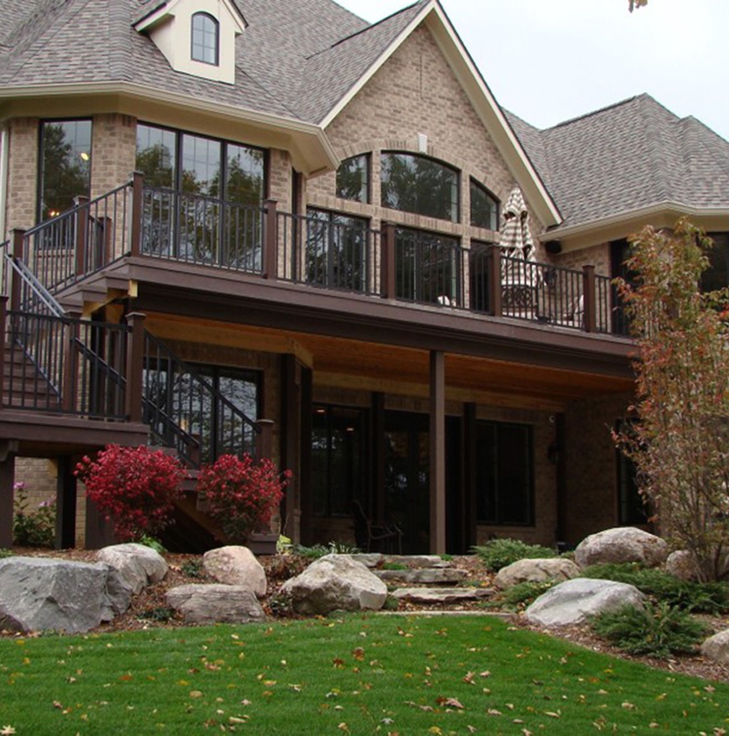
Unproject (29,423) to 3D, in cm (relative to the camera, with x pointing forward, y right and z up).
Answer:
(1245, -328, -55)

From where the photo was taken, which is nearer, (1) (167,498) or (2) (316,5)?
(1) (167,498)

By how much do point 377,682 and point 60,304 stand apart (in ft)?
24.6

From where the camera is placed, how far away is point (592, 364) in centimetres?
1861

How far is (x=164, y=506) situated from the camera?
40.4ft

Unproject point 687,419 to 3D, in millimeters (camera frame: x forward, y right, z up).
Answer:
(12195, 3099, -491)

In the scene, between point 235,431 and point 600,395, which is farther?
point 600,395

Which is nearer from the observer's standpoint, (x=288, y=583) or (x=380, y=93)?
(x=288, y=583)

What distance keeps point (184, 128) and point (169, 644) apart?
31.5ft

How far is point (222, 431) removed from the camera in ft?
51.9

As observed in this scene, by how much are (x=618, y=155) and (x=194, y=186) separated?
9245 mm

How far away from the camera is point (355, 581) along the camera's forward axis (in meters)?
11.2

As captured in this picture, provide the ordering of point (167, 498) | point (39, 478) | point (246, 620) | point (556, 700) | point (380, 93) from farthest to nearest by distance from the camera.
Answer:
point (380, 93), point (39, 478), point (167, 498), point (246, 620), point (556, 700)

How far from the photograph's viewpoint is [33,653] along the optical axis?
28.1ft

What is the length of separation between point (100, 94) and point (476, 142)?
23.4 ft

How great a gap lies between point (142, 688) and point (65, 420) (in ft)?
17.7

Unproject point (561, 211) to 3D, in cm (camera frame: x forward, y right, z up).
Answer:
(2217, 343, 272)

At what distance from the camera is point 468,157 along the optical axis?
2094 cm

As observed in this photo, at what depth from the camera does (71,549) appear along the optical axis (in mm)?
13164

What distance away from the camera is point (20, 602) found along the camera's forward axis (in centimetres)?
957

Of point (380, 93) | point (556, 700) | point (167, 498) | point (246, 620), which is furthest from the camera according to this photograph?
point (380, 93)

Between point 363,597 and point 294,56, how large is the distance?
13.1 m

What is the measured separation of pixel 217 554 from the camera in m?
11.5
